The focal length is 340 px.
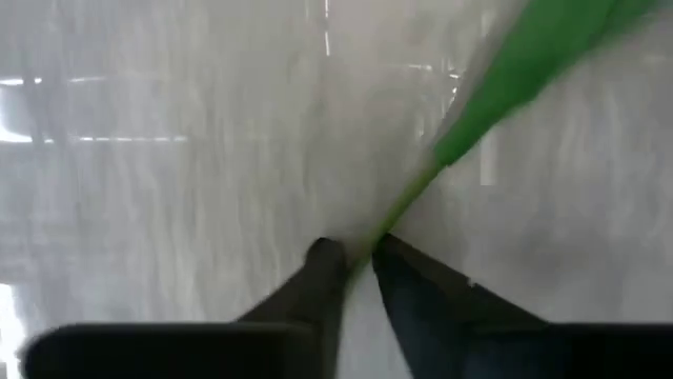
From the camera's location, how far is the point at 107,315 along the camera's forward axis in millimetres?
105

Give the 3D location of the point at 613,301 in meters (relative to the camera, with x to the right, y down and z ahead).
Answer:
(0.076, 0.030, 0.094)

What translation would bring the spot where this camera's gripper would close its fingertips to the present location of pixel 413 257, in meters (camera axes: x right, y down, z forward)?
(0.009, -0.002, -0.021)

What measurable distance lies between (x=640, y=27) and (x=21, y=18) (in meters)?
0.16

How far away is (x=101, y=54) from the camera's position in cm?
9.0

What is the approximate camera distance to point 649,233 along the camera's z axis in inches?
3.54

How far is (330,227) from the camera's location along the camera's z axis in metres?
0.09

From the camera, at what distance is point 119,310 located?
0.344 ft

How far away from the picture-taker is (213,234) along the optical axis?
9.8cm

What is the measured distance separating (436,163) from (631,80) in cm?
5.0

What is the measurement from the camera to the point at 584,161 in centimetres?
8.5

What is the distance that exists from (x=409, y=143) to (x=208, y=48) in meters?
0.06

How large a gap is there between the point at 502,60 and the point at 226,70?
0.07 m

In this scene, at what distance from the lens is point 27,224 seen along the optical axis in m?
0.10

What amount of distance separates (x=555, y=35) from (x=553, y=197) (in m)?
0.04

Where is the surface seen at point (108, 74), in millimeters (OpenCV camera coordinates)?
(-62, -32, 91)

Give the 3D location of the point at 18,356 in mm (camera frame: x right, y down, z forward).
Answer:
(-101, 52, 107)

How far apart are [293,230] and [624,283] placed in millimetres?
92

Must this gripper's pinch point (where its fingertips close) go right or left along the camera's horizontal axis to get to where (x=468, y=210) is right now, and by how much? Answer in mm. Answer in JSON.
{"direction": "right", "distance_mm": 24}

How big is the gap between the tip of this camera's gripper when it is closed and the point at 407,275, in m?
0.03

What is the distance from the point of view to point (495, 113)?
0.276ft

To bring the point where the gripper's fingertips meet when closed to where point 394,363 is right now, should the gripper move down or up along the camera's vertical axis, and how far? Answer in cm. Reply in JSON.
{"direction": "down", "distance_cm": 3.2}
